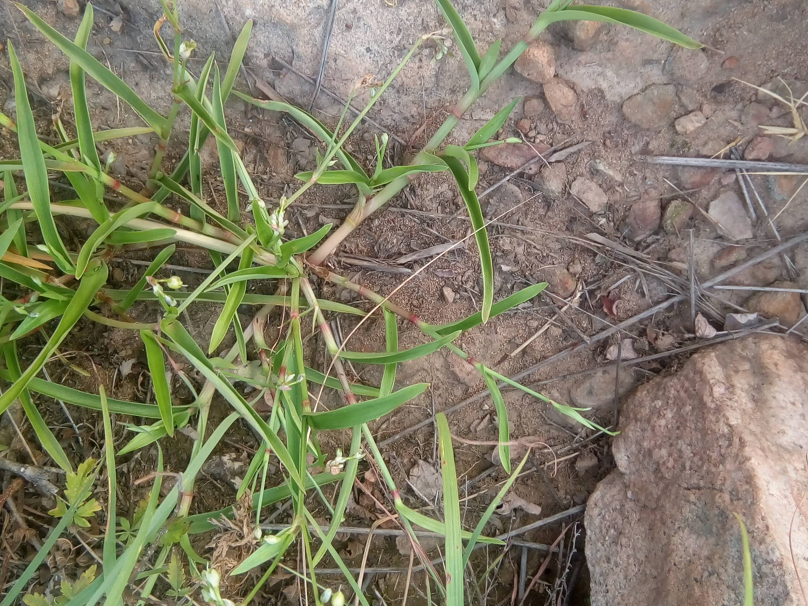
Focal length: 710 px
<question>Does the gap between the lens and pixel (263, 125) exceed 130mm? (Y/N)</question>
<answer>Y</answer>
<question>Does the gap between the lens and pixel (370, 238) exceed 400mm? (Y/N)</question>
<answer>N</answer>
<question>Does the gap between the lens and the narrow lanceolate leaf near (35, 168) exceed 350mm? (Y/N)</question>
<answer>N</answer>
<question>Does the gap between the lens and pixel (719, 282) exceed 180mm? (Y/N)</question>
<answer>Y</answer>
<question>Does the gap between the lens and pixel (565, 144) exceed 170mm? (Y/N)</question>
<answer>Y</answer>
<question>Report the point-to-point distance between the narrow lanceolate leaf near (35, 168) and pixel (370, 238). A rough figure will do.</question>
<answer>120mm</answer>
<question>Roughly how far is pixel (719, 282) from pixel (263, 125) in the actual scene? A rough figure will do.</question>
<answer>187mm</answer>
